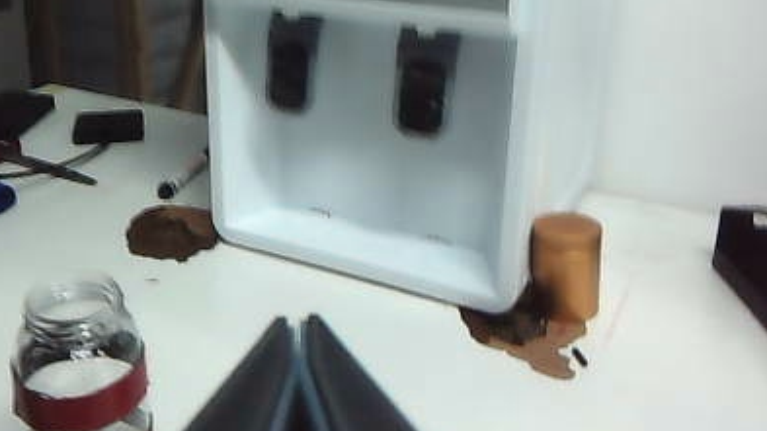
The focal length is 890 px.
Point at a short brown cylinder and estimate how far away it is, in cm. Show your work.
Position in the image: (566, 240)
Edge pixels: (565, 213), (565, 320)
Span in the image = 320 − 213 = 107 px
True span ≈ 7.4 cm
Depth = focal length × true span ÷ span in the image = 890 × 7.4 ÷ 107 = 61.6 cm
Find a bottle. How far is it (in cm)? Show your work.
Position in the image: (80, 371)
Edge pixels: (19, 416), (143, 401)
Span in the image = √((143 − 19)² + (416 − 401)²) = 125 px
True span ≈ 5.7 cm
Depth = focal length × true span ÷ span in the image = 890 × 5.7 ÷ 125 = 40.6 cm
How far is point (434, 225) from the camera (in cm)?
68.3
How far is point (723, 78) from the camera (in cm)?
74.0
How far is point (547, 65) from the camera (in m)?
0.589
